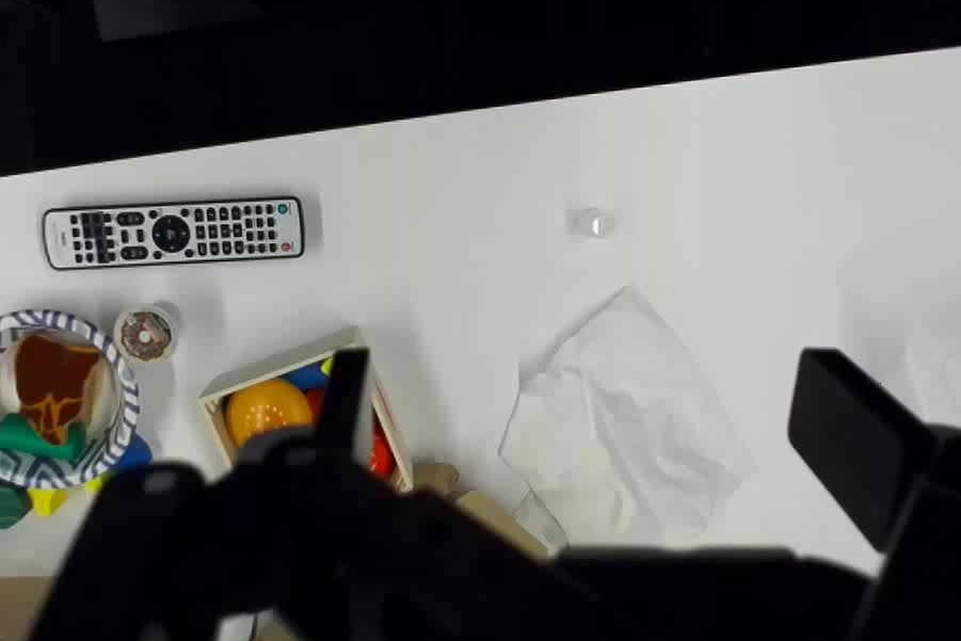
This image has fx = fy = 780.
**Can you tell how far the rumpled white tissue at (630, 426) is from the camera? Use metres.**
0.708 metres

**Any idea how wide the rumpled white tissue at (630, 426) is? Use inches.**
7.4 inches

